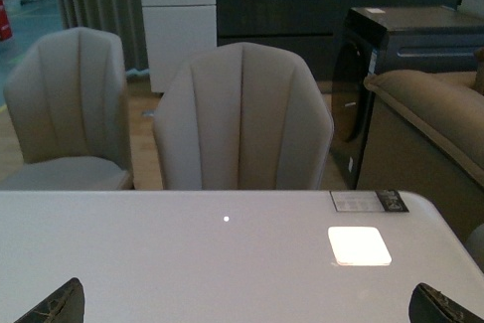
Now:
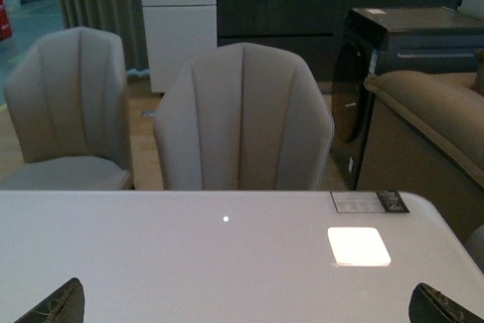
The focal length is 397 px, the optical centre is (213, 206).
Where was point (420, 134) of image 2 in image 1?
[420, 133]
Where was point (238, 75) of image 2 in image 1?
[237, 74]
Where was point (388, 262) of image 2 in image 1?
[388, 262]
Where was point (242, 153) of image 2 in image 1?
[241, 153]
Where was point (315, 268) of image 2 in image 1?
[315, 268]
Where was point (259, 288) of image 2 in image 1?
[259, 288]
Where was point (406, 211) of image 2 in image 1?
[406, 210]
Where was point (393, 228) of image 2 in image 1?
[393, 227]
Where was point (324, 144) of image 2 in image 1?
[324, 144]
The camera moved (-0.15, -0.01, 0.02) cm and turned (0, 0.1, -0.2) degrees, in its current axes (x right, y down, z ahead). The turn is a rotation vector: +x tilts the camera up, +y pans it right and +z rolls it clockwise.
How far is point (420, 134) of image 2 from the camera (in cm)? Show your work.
Same point in image 1: (420, 133)
Lens distortion: small
Without the rotation = (420, 133) rotated by (0, -0.1, 0.2) degrees = (419, 134)
Shift in x = 419 - 420 = -1 px, too small to triangulate
Estimated depth ≈ 134.7 cm
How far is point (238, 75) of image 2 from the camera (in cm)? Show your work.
Same point in image 1: (237, 74)
Lens distortion: small
Without the rotation = (237, 74) rotated by (0, -0.1, 0.2) degrees = (237, 74)
Shift in x = 237 - 238 = -1 px, too small to triangulate
Estimated depth ≈ 104.3 cm
